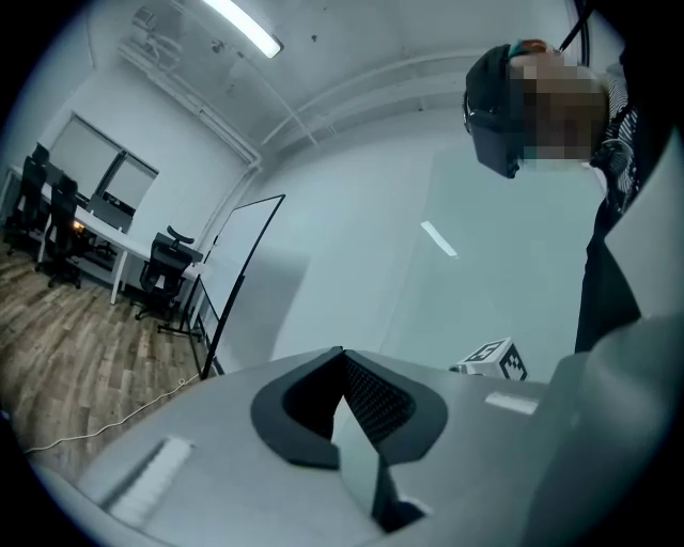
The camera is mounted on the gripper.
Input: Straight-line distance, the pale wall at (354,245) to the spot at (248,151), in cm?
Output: 268.9
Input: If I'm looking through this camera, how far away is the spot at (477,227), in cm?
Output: 61.9
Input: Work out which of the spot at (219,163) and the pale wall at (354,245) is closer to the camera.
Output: pale wall at (354,245)
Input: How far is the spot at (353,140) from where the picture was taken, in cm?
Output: 166.1
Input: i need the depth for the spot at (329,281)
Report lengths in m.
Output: 1.017
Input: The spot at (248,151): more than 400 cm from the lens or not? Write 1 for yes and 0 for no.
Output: 0
